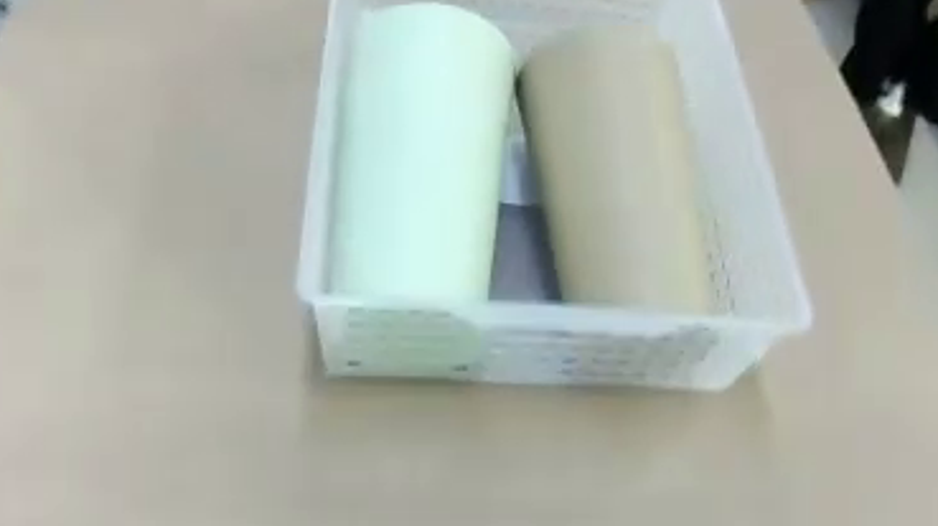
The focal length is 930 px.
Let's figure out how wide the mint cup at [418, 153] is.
73 mm
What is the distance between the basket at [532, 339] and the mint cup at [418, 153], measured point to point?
93 mm
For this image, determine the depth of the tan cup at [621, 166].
407 mm
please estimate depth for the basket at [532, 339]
383 mm
